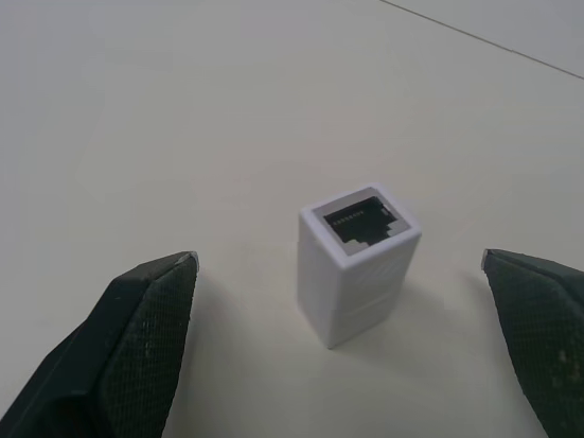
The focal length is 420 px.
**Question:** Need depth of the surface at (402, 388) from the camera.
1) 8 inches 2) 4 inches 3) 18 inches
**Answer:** 2) 4 inches

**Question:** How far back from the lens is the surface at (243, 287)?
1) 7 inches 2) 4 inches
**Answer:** 2) 4 inches

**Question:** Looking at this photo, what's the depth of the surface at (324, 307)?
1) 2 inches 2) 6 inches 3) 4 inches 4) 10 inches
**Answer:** 3) 4 inches

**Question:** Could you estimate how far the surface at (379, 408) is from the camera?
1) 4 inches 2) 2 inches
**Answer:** 1) 4 inches

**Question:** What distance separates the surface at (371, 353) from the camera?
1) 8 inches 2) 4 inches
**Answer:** 2) 4 inches

